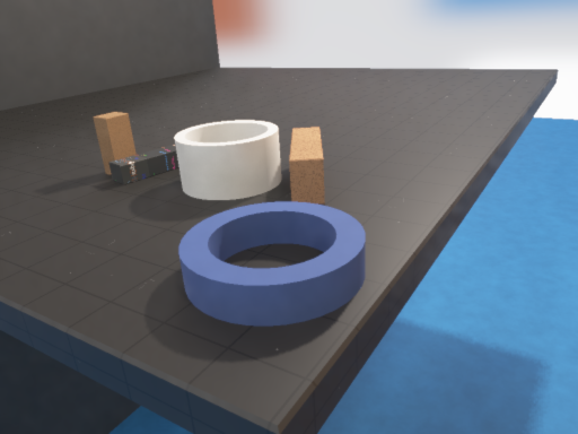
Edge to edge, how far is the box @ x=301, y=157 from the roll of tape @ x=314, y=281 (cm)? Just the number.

5

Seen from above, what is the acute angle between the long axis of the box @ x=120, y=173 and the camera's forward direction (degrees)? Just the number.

45

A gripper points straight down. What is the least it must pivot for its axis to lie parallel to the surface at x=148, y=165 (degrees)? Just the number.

1

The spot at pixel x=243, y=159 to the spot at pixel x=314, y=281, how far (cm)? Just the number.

19

